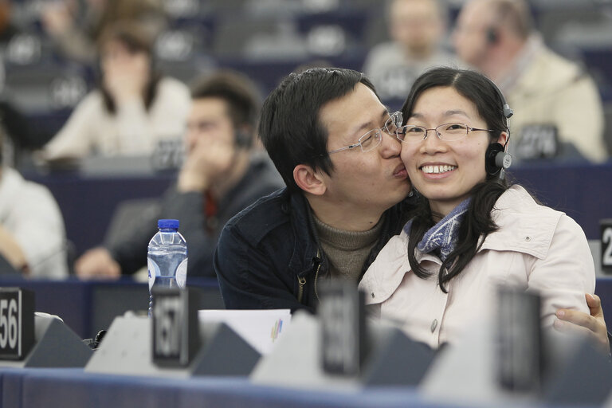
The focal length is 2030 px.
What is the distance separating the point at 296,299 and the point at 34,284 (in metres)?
1.88

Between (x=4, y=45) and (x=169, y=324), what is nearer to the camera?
(x=169, y=324)

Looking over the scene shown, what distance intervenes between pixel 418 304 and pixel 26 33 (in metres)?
11.5

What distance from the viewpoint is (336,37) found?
14649 millimetres

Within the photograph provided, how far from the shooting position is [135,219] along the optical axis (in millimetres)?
8642

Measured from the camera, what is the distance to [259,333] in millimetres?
3957

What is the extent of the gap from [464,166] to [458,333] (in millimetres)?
469

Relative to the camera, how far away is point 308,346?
2792 millimetres

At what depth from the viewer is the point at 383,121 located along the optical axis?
4.76 metres

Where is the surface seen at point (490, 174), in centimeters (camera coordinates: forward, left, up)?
(441, -40, 6)

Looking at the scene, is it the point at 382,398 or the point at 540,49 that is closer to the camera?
the point at 382,398

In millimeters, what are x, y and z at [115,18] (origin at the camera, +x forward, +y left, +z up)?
(13114, 1235, 1199)

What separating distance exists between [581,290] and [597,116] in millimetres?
5191

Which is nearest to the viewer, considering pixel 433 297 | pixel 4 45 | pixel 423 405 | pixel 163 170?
pixel 423 405

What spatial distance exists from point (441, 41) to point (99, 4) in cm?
250

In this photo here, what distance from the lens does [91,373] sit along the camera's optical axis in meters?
3.34

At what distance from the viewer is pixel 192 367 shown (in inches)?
119

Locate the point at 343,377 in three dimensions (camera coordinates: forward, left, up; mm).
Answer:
(2598, -48, -222)

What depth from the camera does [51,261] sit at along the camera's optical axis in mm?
8200

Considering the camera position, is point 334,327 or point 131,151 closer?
point 334,327

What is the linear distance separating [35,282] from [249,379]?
3585 mm

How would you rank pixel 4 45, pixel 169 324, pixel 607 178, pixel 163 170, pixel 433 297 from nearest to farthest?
pixel 169 324 → pixel 433 297 → pixel 607 178 → pixel 163 170 → pixel 4 45

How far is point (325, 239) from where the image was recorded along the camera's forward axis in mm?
4836
